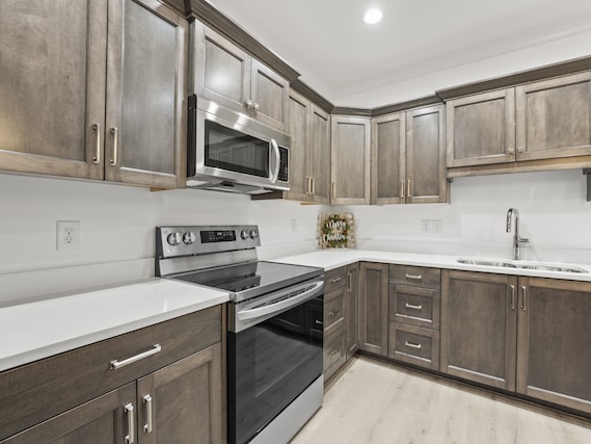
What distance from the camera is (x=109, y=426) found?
1.00 meters

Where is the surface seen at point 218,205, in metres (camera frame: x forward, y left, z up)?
(2.15, 0.52, 0.11)

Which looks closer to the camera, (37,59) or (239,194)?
(37,59)

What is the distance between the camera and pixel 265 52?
1961 mm

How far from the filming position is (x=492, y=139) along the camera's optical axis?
7.74 ft

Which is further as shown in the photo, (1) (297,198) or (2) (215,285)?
(1) (297,198)

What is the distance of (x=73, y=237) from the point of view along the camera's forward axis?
1444mm

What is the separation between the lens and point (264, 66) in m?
2.01

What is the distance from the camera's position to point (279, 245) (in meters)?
2.67

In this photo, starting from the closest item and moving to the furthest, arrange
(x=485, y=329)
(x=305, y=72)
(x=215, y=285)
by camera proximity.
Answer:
1. (x=215, y=285)
2. (x=485, y=329)
3. (x=305, y=72)

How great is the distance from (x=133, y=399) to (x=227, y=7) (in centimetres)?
240

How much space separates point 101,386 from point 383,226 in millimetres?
2703

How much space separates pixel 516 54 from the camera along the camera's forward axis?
256 cm

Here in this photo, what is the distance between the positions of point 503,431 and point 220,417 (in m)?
1.65

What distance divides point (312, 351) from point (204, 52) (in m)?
1.77

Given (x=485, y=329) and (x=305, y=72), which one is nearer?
(x=485, y=329)

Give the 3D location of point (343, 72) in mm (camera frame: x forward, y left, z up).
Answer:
(3125, -482, 1497)

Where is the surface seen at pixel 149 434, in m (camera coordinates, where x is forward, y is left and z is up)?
(1.09, 0.50, -0.73)

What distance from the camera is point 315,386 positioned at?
195 centimetres

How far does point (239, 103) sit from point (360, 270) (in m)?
1.63

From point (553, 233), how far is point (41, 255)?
10.6 feet

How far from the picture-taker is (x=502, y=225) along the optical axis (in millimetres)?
2563

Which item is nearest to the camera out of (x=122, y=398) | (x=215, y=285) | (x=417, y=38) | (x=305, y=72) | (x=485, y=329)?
(x=122, y=398)
